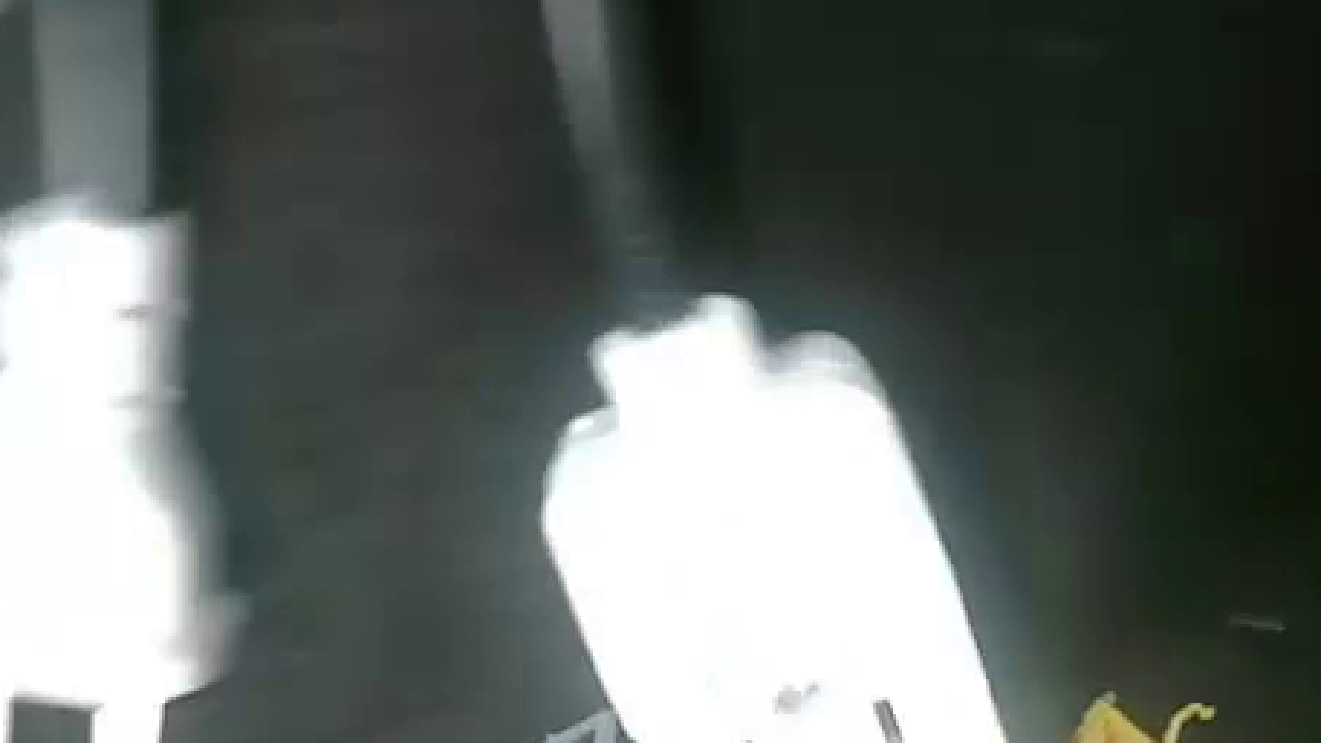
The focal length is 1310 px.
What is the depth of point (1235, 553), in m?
0.131
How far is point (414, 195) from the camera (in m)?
0.113
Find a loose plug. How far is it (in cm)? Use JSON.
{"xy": [56, 544], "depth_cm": 12.0}
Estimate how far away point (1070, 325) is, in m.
0.120
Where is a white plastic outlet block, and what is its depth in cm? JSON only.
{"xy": [776, 660], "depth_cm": 11.5}
